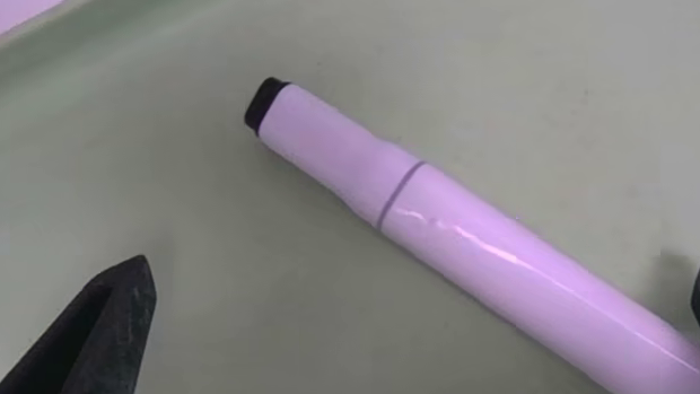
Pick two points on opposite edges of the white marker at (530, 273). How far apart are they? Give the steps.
True size ~ 1.6 cm
Edges: (501, 316), (551, 245)
Apparent size = sqrt((551 - 501)**2 + (316 - 245)**2) = 87 px
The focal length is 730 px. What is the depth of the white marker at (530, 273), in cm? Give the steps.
Distance from the camera = focal length * true size / apparent size = 730 * 1.6 / 87 = 13.4 cm
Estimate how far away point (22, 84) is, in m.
0.173
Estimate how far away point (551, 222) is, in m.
0.142
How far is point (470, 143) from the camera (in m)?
0.147
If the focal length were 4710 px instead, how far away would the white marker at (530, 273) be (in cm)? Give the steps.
Distance from the camera = focal length * true size / apparent size = 4710 * 1.6 / 87 = 86.6 cm
